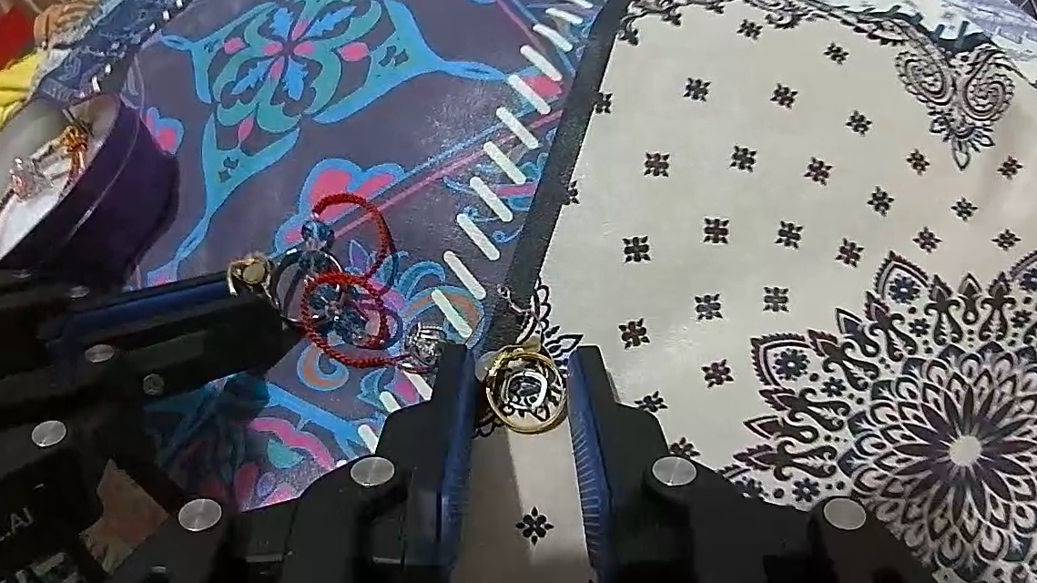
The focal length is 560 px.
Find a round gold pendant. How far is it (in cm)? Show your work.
Pixel: (524, 394)
Edge pixels: (508, 346), (542, 432)
Size in the image = √((542 - 508)² + (432 - 346)²) = 92 px
True size ≈ 2.2 cm
Distance = focal length · true size / size in the image = 560 · 2.2 / 92 = 13.4 cm
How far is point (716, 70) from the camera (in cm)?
14.3
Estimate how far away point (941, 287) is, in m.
0.105
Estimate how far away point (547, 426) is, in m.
0.121
